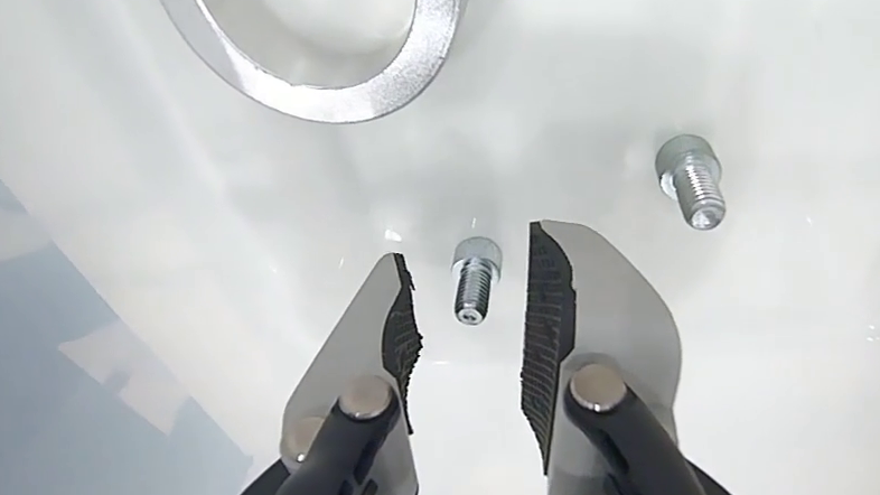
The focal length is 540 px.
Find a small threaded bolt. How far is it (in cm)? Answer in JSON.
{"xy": [689, 170], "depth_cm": 10.5}
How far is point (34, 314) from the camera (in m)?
0.170
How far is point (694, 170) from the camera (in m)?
0.104
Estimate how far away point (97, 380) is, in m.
0.195
